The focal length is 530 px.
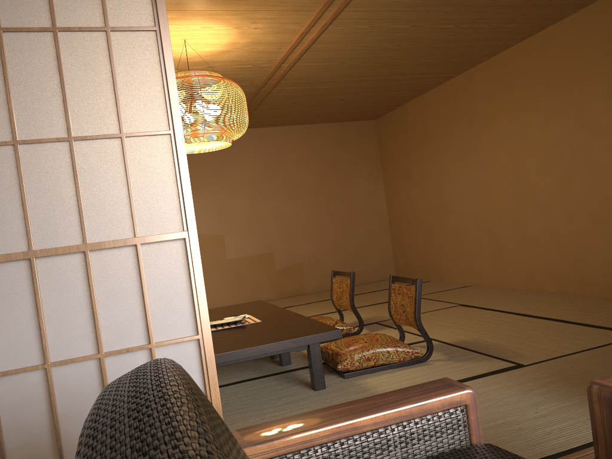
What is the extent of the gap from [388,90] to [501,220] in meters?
2.08

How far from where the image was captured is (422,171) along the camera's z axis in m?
7.20

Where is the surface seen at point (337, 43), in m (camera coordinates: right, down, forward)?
(0.27, -1.68, 4.53)

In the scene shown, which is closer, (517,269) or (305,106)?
(517,269)

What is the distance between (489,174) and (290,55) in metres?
2.65

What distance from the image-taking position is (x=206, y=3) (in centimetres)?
344

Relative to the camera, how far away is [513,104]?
5415 millimetres

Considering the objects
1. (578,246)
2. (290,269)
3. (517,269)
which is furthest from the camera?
(290,269)

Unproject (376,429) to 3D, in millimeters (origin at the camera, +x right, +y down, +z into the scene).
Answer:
(163, 440, 1232)

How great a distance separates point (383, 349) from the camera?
3.39 metres

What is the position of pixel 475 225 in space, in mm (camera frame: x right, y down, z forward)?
(2003, -171, 6263)

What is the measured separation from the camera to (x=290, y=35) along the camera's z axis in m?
4.20

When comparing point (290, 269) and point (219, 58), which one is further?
point (290, 269)

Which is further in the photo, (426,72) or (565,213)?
(426,72)

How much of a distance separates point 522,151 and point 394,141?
2.64 metres

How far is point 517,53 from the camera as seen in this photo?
5261 mm

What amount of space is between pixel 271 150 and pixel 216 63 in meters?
3.12

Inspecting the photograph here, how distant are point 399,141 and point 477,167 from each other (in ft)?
5.88

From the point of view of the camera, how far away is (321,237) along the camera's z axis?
26.1 feet

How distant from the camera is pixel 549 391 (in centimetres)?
265

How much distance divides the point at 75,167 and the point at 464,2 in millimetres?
3534

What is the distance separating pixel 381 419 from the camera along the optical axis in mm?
1226

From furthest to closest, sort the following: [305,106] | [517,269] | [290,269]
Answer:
1. [290,269]
2. [305,106]
3. [517,269]
